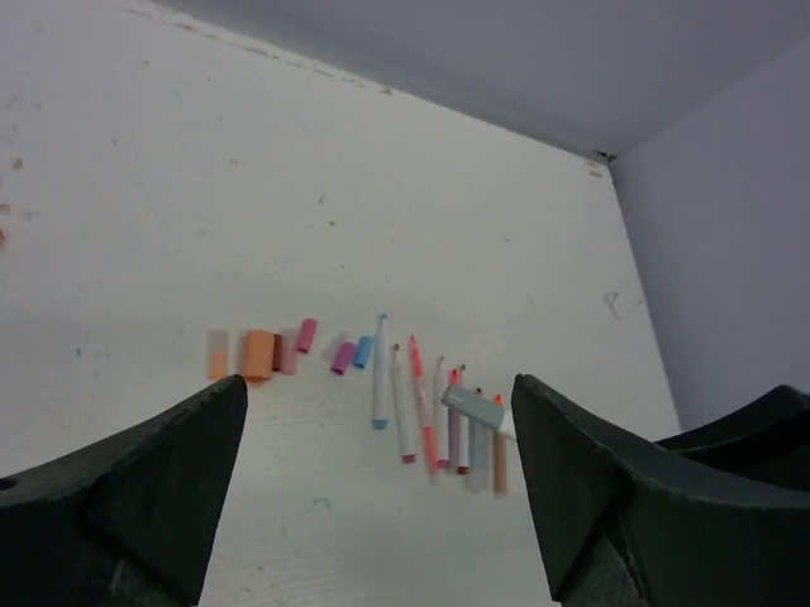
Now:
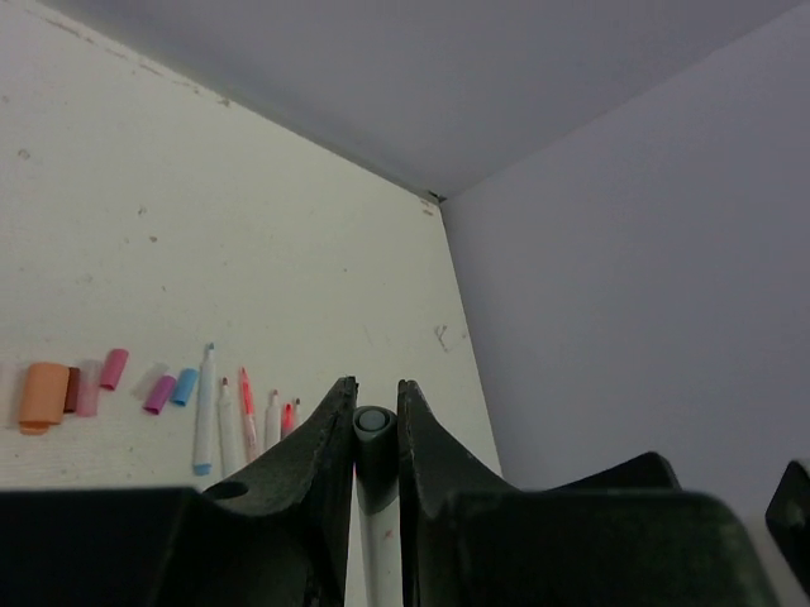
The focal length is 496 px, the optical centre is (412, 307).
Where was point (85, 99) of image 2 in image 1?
[274, 108]
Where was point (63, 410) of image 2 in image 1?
[272, 368]
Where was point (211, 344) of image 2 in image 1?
[384, 314]
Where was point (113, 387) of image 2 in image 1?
[307, 351]
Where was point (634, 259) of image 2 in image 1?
out of view
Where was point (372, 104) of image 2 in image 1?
[528, 67]
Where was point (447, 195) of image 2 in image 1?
[617, 152]
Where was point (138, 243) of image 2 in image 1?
[320, 227]
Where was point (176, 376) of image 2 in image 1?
[356, 342]
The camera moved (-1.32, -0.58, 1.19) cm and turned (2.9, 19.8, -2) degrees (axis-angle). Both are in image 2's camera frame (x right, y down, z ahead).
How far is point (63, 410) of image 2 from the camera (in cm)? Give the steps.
Match in image 1: (272, 368)
Lens distortion: small
Without the rotation = (272, 368) rotated by (-2.9, -19.8, 2) degrees = (52, 398)
Disparity in y = 398 - 410 = -12 px
Pixels from centre = 398 - 307 = 91 px
Depth = (focal length * move down - pixels from centre * move ahead) / disparity = (496 * (-0.58) - 91 * 1.19) / (-12) = (-287.68 - 108.29) / (-12) = -395.97 / (-12) = 33.0 cm
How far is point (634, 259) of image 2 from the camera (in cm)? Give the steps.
Match in image 1: out of view, so can't triangulate
Depth by eye: about 75.4 cm
